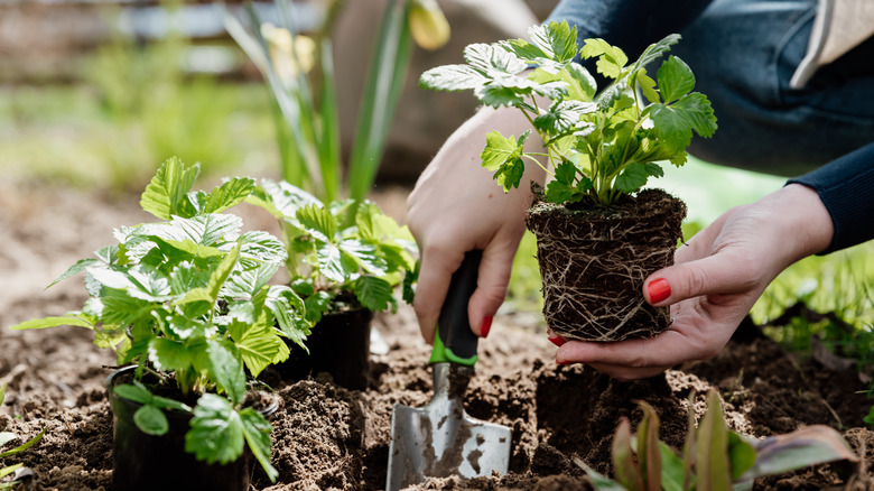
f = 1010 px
### Quick one: is the exposed root under 70 millimeters wide?
(a) No
(b) Yes
(a) No

### Can u tell how long the potted plant seen at column 591, row 168 is
(a) 71 millimeters
(b) 43 millimeters
(c) 117 millimeters
(d) 194 millimeters
(d) 194 millimeters

### How far away does the exposed root sit from the point where this was shot?
(a) 1041 millimeters
(b) 618 millimeters
(b) 618 millimeters

### How far do you reckon the potted plant seen at column 591, row 168 is from the trowel metal blade seen at column 444, row 444?
(a) 118 millimeters
(b) 386 millimeters
(c) 213 millimeters
(c) 213 millimeters

